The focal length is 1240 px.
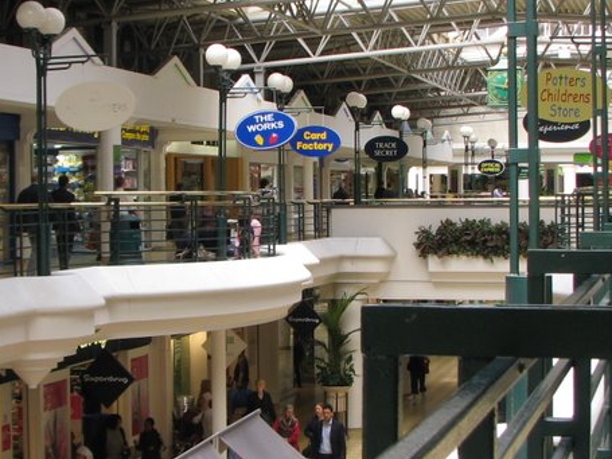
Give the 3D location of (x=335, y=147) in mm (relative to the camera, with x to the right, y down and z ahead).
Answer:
(737, -2053, 31307)

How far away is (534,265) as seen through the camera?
3915mm

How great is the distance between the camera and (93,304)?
1517 cm

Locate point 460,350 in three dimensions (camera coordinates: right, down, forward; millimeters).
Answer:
(217, 170, 1745)

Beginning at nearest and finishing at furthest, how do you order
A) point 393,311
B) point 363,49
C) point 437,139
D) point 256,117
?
point 393,311
point 256,117
point 363,49
point 437,139

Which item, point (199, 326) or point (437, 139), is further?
point (437, 139)

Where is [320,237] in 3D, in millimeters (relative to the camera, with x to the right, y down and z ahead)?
(331, 187, 28202)

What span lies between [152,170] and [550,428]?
91.3 feet

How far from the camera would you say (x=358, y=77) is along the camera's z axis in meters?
43.2

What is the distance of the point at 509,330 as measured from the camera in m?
1.81

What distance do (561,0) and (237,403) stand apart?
19314mm

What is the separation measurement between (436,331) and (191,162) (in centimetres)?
3428

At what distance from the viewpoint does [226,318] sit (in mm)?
18144

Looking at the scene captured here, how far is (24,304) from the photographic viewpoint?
46.3ft

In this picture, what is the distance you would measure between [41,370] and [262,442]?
2.90 m

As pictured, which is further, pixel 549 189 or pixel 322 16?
pixel 549 189

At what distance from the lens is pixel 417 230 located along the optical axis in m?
27.8

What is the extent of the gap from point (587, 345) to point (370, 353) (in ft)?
1.24

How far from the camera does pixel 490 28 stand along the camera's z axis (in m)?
40.7

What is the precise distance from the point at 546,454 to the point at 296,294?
661 inches

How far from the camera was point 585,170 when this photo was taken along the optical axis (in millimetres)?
59752

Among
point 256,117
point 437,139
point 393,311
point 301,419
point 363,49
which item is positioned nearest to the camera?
point 393,311

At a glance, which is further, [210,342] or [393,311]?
[210,342]
